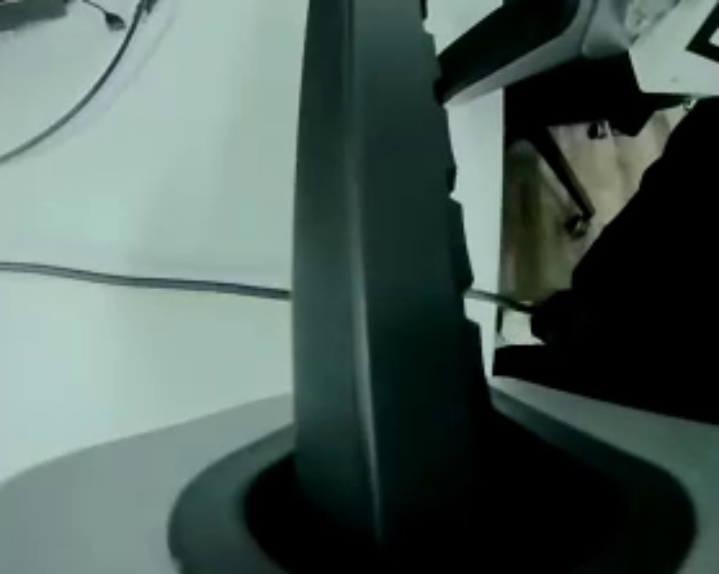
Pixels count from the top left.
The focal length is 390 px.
Give me the range from the camera to the surface at (217, 168).
(1) 14 cm (2) 51 cm (3) 26 cm (4) 7 cm
-> (3)
How far does the surface at (240, 204) lie from the point of view of this shot?
(1) 36 cm (2) 26 cm
-> (2)
I need to know which is nearer the camera, the surface at (534, 217) or the surface at (586, 32).
(1) the surface at (534, 217) (2) the surface at (586, 32)
-> (2)
Who's closer to the camera, the surface at (581, 227) or the surface at (478, 124)?
(1) the surface at (478, 124) (2) the surface at (581, 227)
-> (1)
At what distance from the camera does the surface at (191, 212) appear?
(1) 26 cm (2) 14 cm
-> (1)
Between the surface at (191, 212) and the surface at (534, 217), how far is it?
(1) 211 cm (2) 105 cm (3) 426 cm (4) 857 cm
-> (2)
